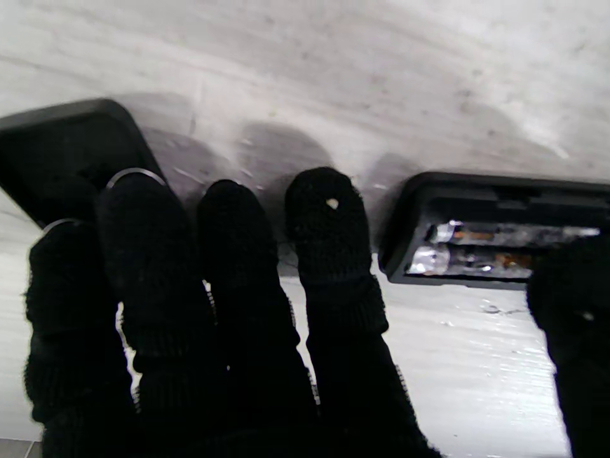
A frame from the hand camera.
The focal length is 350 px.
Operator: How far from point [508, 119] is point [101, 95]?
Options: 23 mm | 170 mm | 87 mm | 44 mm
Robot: 87 mm
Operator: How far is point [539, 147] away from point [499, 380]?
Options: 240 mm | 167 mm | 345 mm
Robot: 167 mm
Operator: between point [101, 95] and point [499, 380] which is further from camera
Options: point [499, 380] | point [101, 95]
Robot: point [499, 380]
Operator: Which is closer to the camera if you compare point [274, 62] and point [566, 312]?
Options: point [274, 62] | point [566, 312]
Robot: point [274, 62]
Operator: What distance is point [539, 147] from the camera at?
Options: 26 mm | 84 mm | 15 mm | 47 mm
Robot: 84 mm
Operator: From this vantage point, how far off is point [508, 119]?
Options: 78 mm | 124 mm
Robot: 78 mm
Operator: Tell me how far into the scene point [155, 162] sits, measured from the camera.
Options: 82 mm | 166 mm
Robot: 82 mm
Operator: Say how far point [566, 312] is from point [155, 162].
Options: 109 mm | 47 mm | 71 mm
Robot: 109 mm
